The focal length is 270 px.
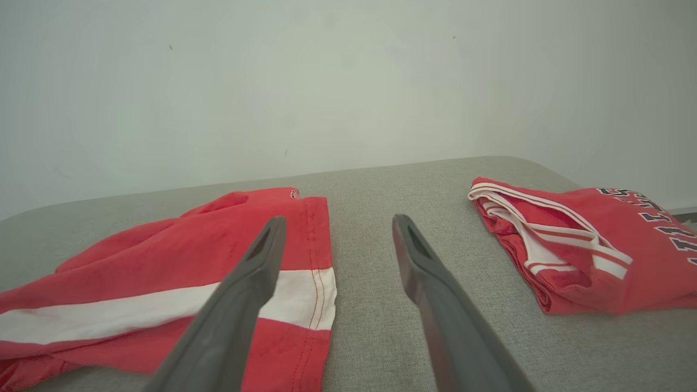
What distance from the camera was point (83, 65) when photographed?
0.54 m

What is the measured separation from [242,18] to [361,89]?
0.27m

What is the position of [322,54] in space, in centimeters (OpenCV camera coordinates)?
(-5.6, -33.6, 55.2)

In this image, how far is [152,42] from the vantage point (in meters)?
0.53

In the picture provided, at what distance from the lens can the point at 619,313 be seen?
18.2 centimetres

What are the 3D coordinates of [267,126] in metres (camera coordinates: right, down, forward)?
(-0.188, -0.207, 0.613)

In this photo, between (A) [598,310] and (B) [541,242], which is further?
(B) [541,242]

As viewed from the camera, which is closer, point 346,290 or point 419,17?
point 346,290

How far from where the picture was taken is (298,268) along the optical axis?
203mm

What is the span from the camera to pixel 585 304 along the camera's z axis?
18.2 cm

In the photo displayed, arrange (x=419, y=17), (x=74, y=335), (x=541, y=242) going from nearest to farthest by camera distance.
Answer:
(x=74, y=335) < (x=541, y=242) < (x=419, y=17)

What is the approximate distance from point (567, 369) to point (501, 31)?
632 mm

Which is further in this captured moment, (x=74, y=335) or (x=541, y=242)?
(x=541, y=242)

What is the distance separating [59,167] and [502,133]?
3.604 feet

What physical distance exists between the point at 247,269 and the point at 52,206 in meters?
0.60

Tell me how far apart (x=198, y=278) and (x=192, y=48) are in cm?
55.8

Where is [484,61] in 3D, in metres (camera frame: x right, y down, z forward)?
(0.290, -0.331, 0.563)

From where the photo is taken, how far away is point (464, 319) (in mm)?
66

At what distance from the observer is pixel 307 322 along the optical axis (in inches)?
7.52

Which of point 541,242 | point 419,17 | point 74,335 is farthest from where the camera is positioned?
point 419,17

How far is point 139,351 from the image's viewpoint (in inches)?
6.90

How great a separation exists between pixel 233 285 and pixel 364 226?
23.2 centimetres

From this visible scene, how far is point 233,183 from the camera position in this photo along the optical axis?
0.47m
